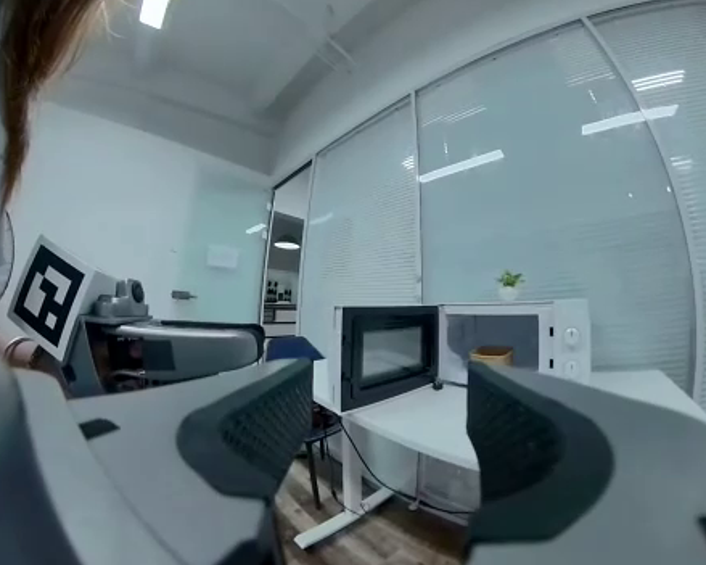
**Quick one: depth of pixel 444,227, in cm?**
104.4 cm

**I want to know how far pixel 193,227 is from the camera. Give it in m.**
2.176 m

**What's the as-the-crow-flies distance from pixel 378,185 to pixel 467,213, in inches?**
24.8 in

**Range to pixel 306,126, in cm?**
223.2 cm

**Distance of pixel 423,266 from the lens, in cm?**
112.0 cm

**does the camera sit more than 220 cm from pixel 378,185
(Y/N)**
N

